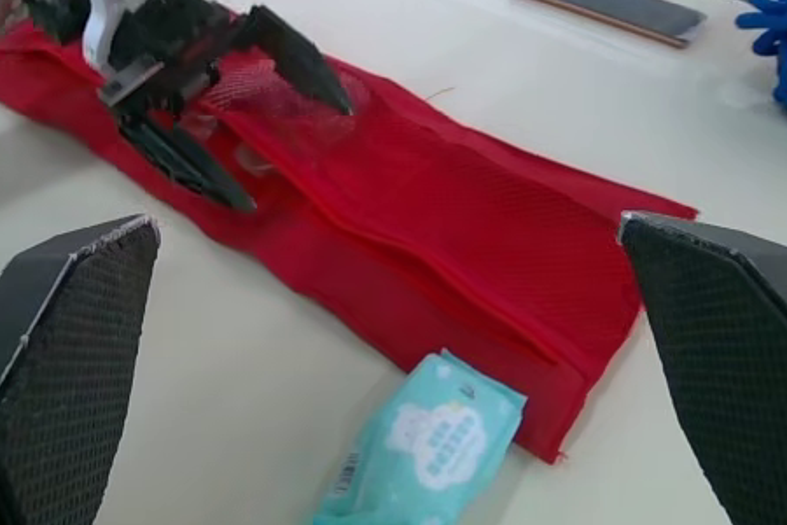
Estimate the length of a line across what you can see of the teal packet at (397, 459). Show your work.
Physical size ~ 4.4 cm
Edge pixels: (361, 433), (464, 509)
Size in the image = sqrt((464 - 361)**2 + (509 - 433)**2) = 128 px
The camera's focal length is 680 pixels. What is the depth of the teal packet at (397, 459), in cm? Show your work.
Distance = focal length * physical size / size in the image = 680 * 4.4 / 128 = 23.4 cm
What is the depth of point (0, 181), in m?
0.379
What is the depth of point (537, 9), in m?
0.583
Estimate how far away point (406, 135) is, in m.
0.405
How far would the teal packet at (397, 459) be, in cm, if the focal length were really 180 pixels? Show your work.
Distance = focal length * physical size / size in the image = 180 * 4.4 / 128 = 6.2 cm
